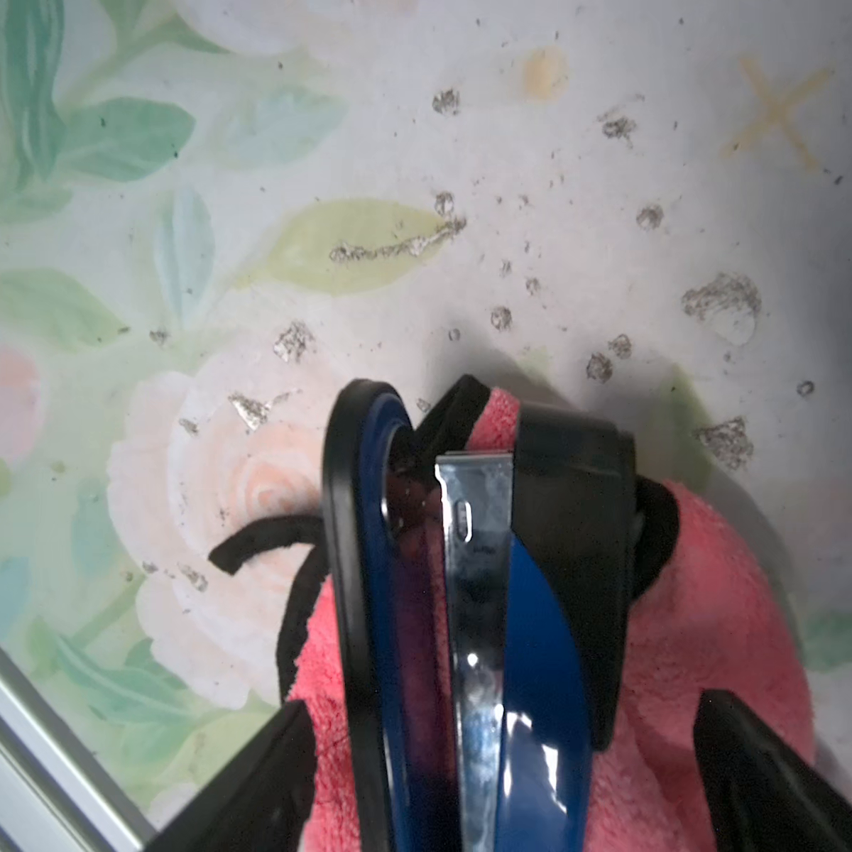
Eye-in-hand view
<question>What left-right shift would put the TCP in line with the coral-pink cloth at column 710, row 637?</question>
<answer>right by 1.8in</answer>
<question>how far till the fingertips are even with the coral-pink cloth at column 710, row 637</question>
<answer>roughly 0.6in</answer>
